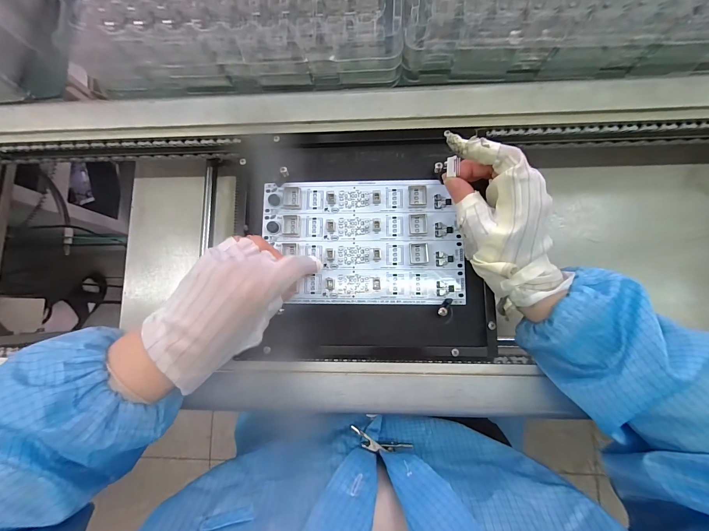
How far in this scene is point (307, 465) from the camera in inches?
10.46

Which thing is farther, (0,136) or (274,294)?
(0,136)

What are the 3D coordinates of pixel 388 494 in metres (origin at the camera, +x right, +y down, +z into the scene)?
(0.027, 0.179, 0.244)

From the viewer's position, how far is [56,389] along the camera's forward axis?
7.37 inches

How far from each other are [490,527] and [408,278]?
7.80 inches

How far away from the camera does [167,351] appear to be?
0.218m

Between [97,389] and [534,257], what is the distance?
32.9 centimetres

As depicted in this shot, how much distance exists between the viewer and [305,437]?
319mm

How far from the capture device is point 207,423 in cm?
104.4

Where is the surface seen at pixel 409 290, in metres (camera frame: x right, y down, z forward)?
(0.055, 0.025, 0.314)

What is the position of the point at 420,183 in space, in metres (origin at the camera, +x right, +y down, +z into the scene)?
(0.068, -0.085, 0.321)

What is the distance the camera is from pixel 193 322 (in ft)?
0.730

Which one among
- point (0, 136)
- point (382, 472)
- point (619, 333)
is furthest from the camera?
point (0, 136)

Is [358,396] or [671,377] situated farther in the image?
[358,396]

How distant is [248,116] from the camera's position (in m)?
0.346

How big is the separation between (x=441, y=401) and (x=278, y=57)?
0.380 meters

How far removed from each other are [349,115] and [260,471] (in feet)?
1.164

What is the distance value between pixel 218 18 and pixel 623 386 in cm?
46.6

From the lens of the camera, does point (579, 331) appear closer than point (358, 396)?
Yes

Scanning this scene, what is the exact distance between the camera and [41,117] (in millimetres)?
361

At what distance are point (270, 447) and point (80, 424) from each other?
0.162 metres

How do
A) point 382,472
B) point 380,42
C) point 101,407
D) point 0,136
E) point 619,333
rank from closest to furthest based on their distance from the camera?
point 101,407 < point 619,333 < point 382,472 < point 380,42 < point 0,136

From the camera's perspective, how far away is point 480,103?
1.065ft
